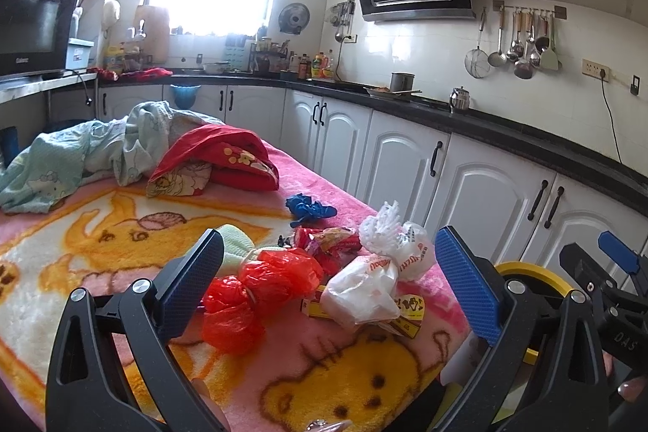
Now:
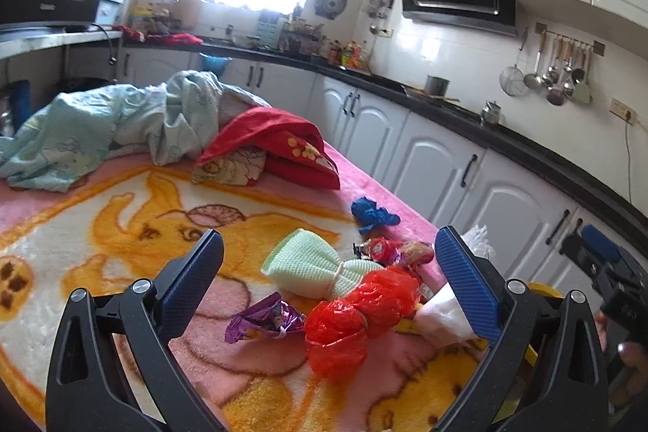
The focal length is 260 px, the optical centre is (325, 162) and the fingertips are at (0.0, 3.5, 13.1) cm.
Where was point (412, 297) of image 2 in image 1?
[304, 276]
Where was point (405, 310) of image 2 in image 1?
[297, 288]
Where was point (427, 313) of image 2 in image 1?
[325, 294]
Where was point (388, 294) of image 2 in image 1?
[272, 271]
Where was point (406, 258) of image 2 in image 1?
[319, 243]
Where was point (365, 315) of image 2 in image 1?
[251, 291]
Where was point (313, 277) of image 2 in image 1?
[225, 263]
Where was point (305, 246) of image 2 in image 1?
[224, 237]
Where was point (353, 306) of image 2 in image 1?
[240, 281]
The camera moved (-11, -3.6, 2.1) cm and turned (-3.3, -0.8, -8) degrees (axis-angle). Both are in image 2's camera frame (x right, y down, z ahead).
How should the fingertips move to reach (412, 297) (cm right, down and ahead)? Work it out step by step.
In image 1: (304, 276)
Lens distortion: too large to triangulate
Estimated depth ≈ 20.7 cm
Right of the camera ≈ 8.0 cm
Down from the camera ≈ 12.5 cm
From the fingertips = (right, down, depth) - fingertips = (8.0, 12.5, 20.7) - (0.0, 3.5, 13.1) = (8.0, 9.0, 7.6) cm
Is that point where the fingertips would close? no
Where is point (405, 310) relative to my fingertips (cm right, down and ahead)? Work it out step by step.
In image 1: (297, 288)
Lens distortion: too large to triangulate
Estimated depth ≈ 19.9 cm
Right of the camera ≈ 7.2 cm
Down from the camera ≈ 13.3 cm
From the fingertips = (right, down, depth) - fingertips = (7.2, 13.3, 19.9) - (0.0, 3.5, 13.1) = (7.2, 9.8, 6.8) cm
Is that point where the fingertips would close? no
